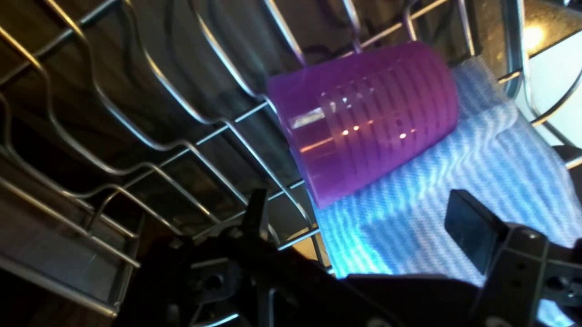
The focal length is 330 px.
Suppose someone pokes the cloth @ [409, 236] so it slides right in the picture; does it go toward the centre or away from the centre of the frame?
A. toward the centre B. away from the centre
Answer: B. away from the centre
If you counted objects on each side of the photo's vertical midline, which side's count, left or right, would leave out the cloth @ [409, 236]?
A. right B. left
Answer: B. left
